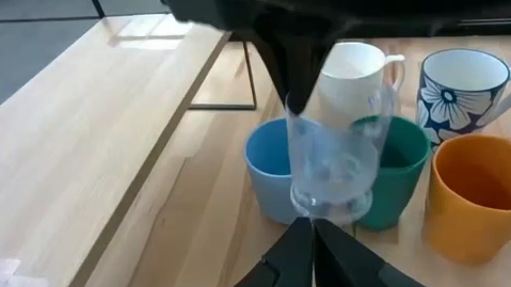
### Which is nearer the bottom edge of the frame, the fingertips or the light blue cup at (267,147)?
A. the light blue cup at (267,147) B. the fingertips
B

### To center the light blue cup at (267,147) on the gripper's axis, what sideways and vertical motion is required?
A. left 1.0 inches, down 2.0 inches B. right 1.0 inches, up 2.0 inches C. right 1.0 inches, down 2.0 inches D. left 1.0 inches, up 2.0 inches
A

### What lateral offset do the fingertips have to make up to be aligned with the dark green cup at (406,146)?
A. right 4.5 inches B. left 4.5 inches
A

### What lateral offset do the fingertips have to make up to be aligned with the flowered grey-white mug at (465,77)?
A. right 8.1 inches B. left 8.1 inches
A

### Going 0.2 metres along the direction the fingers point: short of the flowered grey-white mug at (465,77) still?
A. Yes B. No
A

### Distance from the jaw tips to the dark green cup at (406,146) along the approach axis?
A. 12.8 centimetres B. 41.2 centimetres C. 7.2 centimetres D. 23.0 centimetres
D

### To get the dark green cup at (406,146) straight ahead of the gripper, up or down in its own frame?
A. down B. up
A

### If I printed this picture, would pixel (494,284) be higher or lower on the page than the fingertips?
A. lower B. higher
A

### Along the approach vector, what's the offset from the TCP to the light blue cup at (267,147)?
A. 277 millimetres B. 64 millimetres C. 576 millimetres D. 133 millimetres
A

